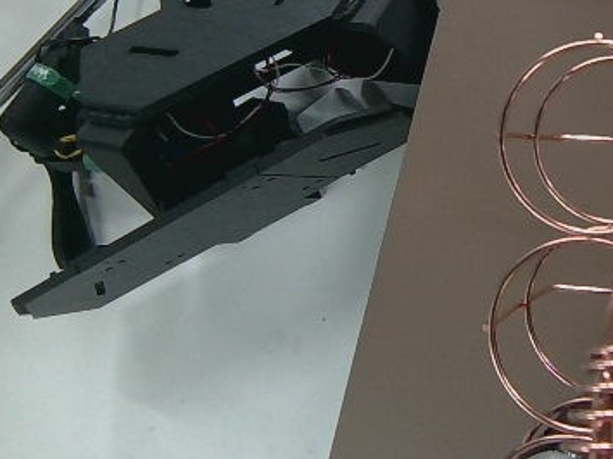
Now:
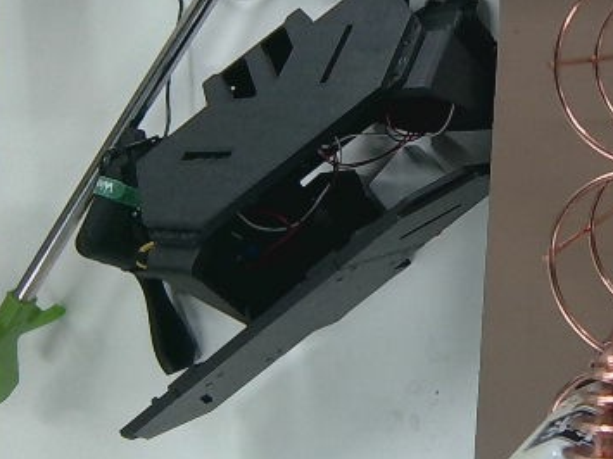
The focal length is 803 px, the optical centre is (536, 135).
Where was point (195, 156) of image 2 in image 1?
[142, 50]
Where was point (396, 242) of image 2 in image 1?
[315, 164]
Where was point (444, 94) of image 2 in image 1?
[386, 36]
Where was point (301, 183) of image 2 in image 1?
[234, 102]
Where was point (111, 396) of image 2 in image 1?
out of view
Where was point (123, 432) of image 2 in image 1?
[15, 301]
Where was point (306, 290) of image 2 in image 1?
[223, 190]
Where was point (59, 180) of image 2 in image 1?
out of view
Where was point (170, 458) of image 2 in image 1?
[44, 351]
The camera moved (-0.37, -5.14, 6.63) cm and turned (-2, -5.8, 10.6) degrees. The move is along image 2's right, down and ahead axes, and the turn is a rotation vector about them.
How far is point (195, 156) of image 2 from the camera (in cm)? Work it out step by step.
Same point in image 1: (142, 50)
Lens distortion: small
With the camera's turn undone = (142, 50) rotated by (2, 5.8, -10.6) degrees = (226, 90)
Parallax in y = 90 - 156 = -66 px
Pixels from centre = 90 - 135 = -45 px
Depth = (focal length × move down - pixels from centre × move ahead) / parallax = (803 × (-5.14) - (-45) × 6.63) / (-66) = (-4127.42 - (-298.35)) / (-66) = -3829.07 / (-66) = 58.0 cm
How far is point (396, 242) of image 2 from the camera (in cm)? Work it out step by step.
Same point in image 1: (315, 164)
Lens distortion: small
With the camera's turn undone = (315, 164) rotated by (2, 5.8, -10.6) degrees = (406, 168)
Parallax in y = 168 - 242 = -74 px
Pixels from centre = 168 - 135 = 33 px
Depth = (focal length × move down - pixels from centre × move ahead) / parallax = (803 × (-5.14) - 33 × 6.63) / (-74) = (-4127.42 - 218.79) / (-74) = -4346.21 / (-74) = 58.7 cm
